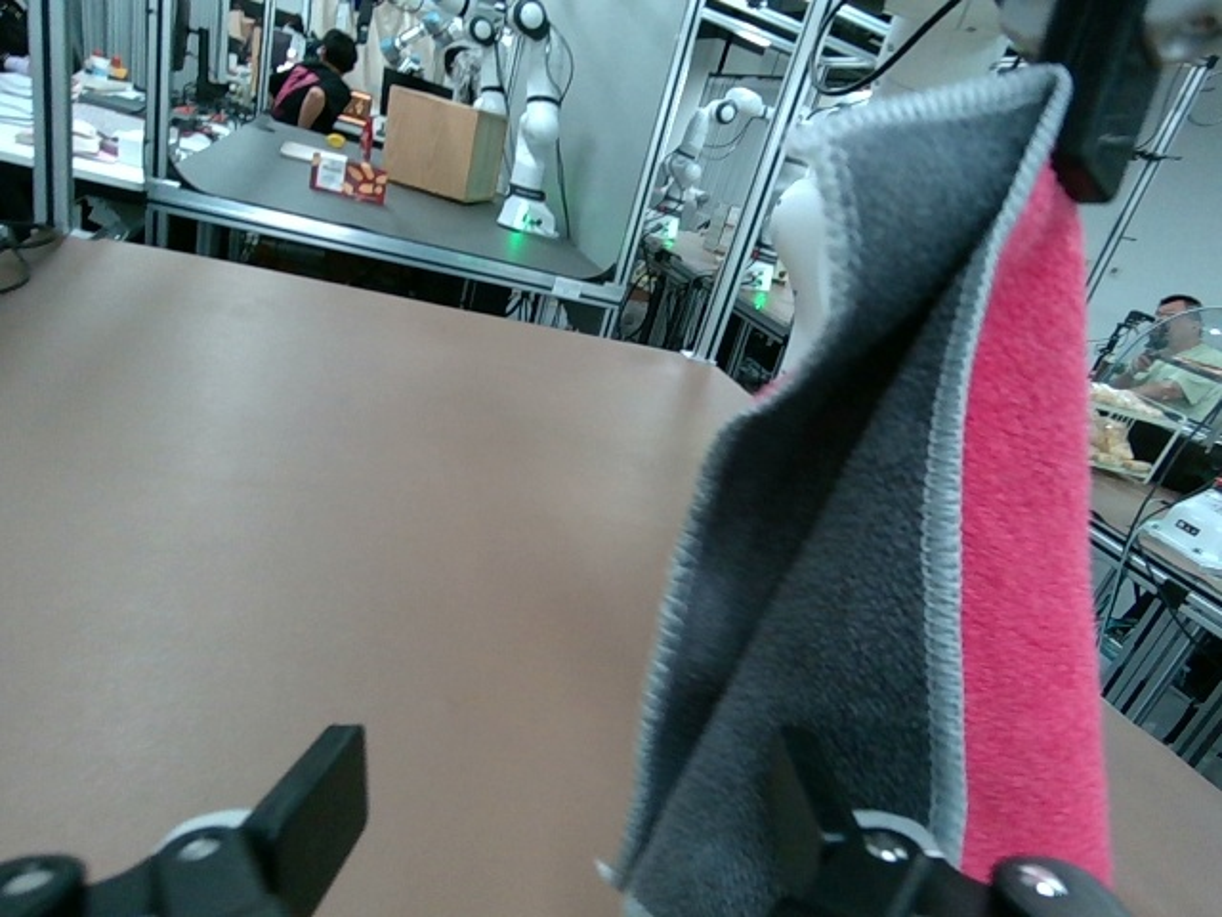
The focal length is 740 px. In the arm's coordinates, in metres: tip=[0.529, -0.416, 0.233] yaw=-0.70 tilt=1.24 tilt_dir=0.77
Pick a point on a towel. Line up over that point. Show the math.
Towel: at (858, 480)
Where the gripper would land: below the image
Error right in the image: about 0.034 m
Error up in the image: about -0.004 m
Image right, in the arm's axes = (cos(yaw), sin(yaw)) = (cos(-0.70), sin(-0.70)) = (0.765, -0.644)
Image up, in the arm's axes = (-sin(yaw), cos(yaw)) = (0.644, 0.765)
Move = error right * image right + error up * image up = 0.034 * (0.765, -0.644) + (-0.004) * (0.644, 0.765) = (0.023, -0.025) m
Goal = tip + move = (0.529, -0.416) + (0.023, -0.025) = (0.552, -0.441) m
Length of the move = sqrt(0.023^2 + (-0.025)^2) = 0.034 m
Lined up before moving (within 0.02 m)? 0.034 >= 0.02, so no
